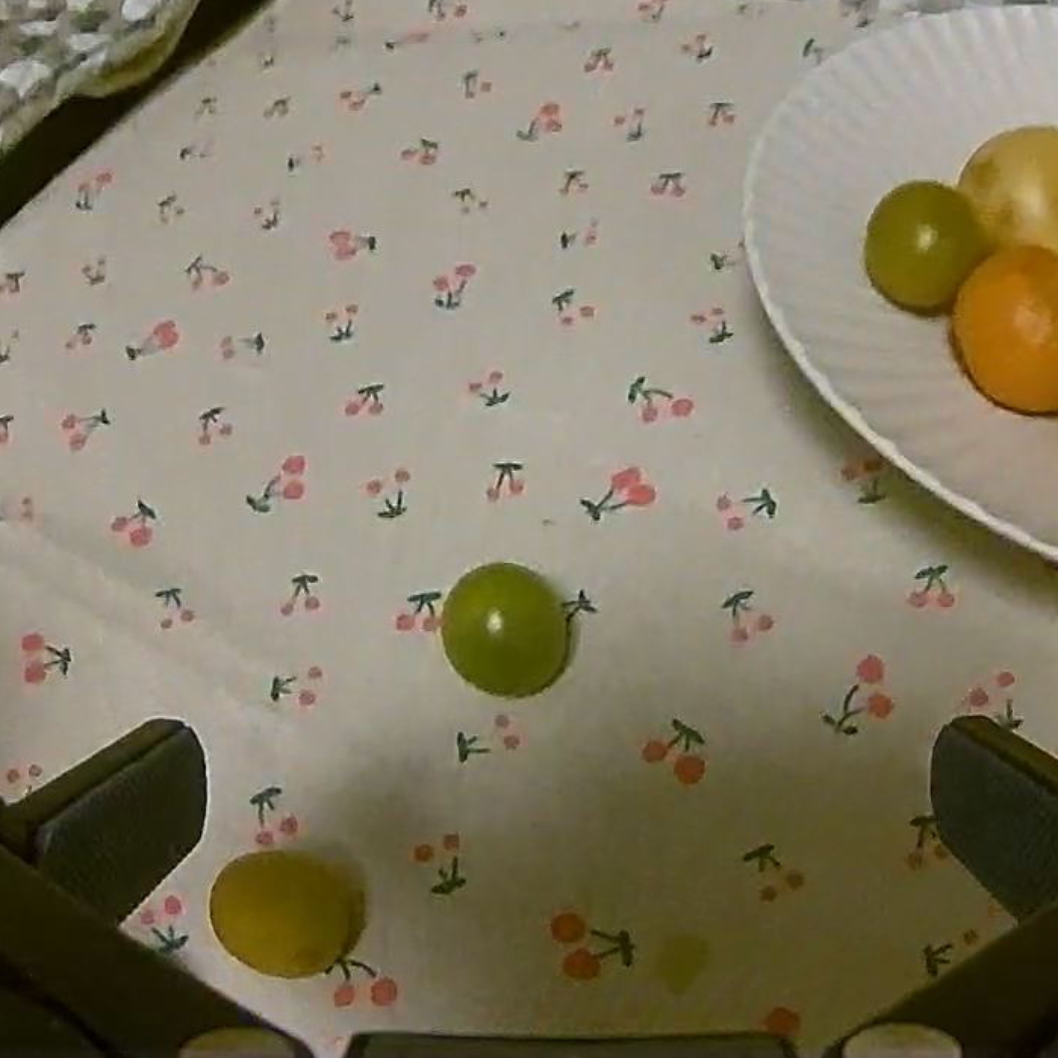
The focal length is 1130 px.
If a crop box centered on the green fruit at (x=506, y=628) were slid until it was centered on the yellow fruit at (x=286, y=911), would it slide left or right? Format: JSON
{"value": "left"}

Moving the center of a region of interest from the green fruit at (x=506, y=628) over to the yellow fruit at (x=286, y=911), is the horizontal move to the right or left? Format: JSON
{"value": "left"}

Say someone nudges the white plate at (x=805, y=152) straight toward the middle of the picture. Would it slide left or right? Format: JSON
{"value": "left"}

